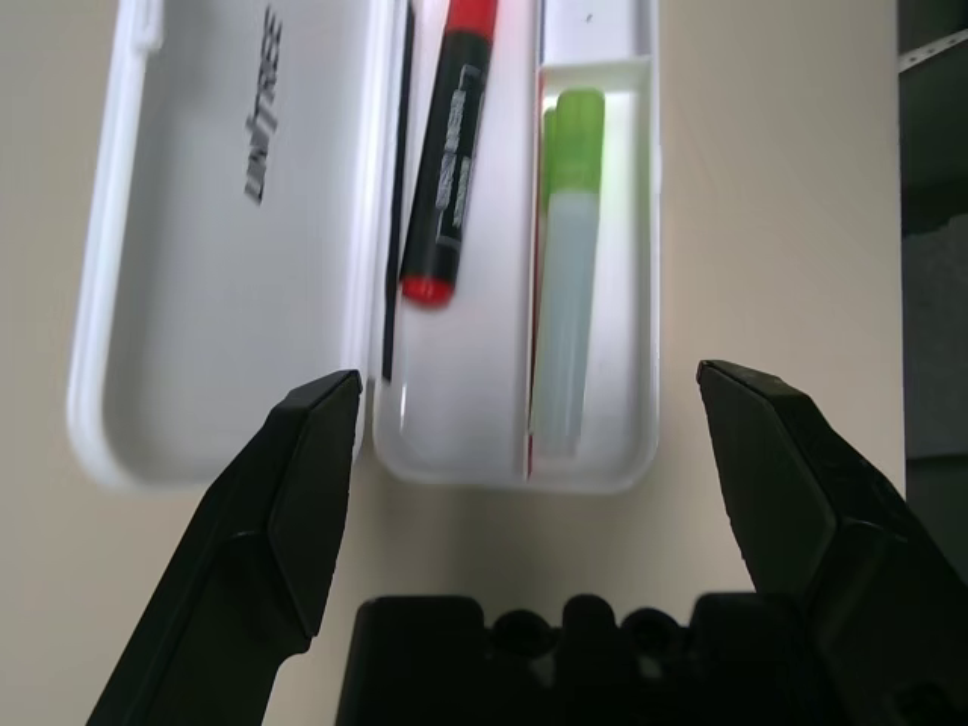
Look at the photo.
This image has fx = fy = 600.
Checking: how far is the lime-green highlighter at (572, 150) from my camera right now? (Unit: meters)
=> It's 0.18 meters away.
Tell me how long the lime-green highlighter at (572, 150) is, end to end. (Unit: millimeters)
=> Probably 112 millimeters.
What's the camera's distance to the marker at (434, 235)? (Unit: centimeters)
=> The camera is 19 centimeters from the marker at (434, 235).
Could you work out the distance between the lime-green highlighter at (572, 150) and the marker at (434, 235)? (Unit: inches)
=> Approximately 2 inches.
